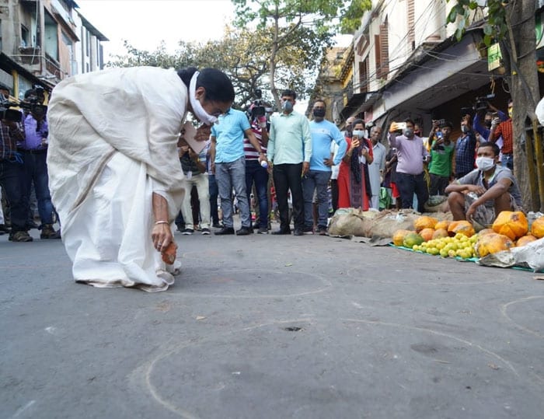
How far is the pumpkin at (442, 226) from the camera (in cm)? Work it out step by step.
Endpoints: (434, 228), (452, 221)
Physical span ~ 21.0 cm
Span in the image = sqrt((452 - 434)**2 + (228 - 221)**2) = 19 px
Focal length ~ 530 px
Depth = focal length * physical span / span in the image = 530 * 21.0 / 19 = 585.8 cm
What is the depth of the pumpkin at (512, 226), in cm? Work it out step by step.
Endpoints: (491, 226), (528, 226)
Physical span ~ 33.6 cm
Span in the image = 528 - 491 = 37 px
Depth = focal length * physical span / span in the image = 530 * 33.6 / 37 = 481.3 cm
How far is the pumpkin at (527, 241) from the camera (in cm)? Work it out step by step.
Endpoints: (515, 245), (536, 237)
Physical span ~ 18.7 cm
Span in the image = sqrt((536 - 515)**2 + (245 - 237)**2) = 22 px
Depth = focal length * physical span / span in the image = 530 * 18.7 / 22 = 450.5 cm
